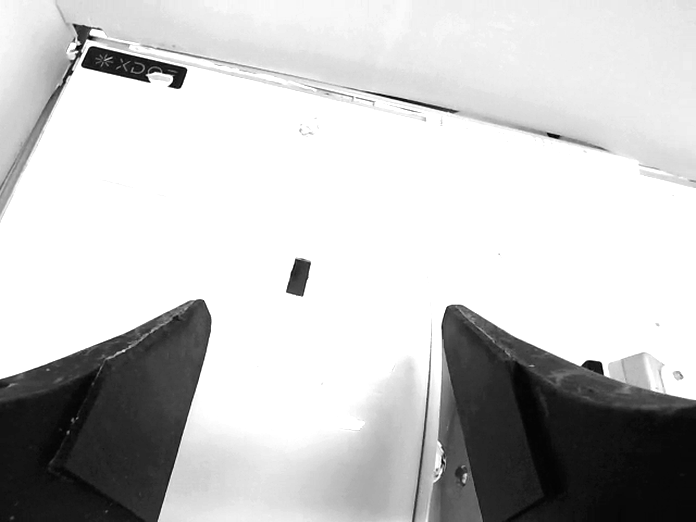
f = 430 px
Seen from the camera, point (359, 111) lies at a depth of 52.5cm.
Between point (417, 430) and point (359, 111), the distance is 44.9cm.
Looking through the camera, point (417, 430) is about 15.1cm away.
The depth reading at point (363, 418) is 14.9cm.
